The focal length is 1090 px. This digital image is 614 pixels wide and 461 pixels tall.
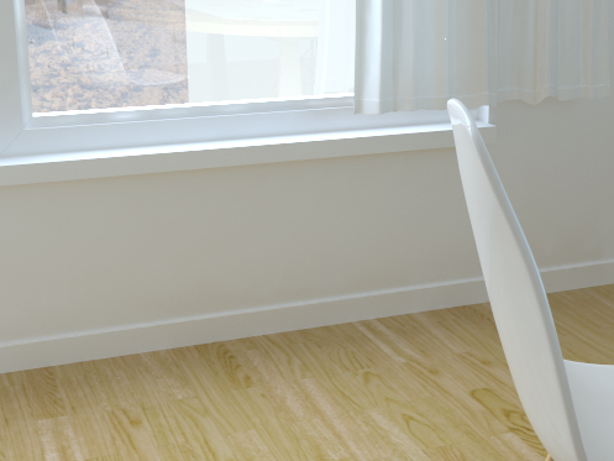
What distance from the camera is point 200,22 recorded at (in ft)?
9.41

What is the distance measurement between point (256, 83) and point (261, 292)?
0.57m

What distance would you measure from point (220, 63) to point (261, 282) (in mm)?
605

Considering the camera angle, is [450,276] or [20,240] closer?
[20,240]

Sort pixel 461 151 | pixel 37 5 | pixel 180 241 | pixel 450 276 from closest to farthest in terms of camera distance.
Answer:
pixel 461 151 → pixel 37 5 → pixel 180 241 → pixel 450 276

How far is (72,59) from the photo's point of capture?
278 centimetres

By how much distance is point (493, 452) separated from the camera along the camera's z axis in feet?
7.75

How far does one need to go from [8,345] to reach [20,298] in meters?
0.12

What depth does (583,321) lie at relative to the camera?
3.11 m

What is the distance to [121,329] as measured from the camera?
2.90 m

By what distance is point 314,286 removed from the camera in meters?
3.07

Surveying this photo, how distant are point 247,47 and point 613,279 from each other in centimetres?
139

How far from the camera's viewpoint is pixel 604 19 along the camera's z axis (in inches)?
122

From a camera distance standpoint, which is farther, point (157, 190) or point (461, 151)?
point (157, 190)

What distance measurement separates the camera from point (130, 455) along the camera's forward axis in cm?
239

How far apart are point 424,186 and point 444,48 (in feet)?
1.40

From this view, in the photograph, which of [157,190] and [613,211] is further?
[613,211]

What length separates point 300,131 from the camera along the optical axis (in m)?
3.01

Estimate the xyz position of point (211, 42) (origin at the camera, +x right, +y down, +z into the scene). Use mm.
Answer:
(-251, -497, 2890)

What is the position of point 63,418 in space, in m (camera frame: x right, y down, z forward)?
(-0.56, 0.43, 2.57)

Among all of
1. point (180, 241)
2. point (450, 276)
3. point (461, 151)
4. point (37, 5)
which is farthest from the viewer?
point (450, 276)

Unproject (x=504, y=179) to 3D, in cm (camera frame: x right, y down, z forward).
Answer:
(58, -15, 320)

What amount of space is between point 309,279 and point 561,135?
2.88 feet
